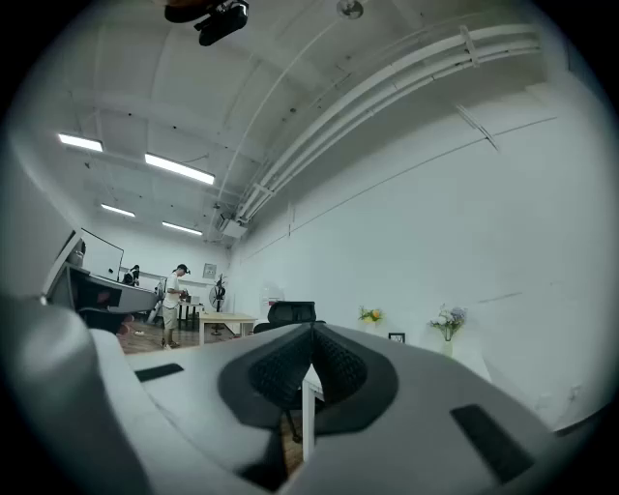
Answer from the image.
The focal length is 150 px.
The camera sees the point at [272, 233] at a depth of 2.82 m.
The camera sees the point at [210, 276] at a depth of 4.95 m.
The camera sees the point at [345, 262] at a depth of 1.36 m.
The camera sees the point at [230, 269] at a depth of 5.07 m.
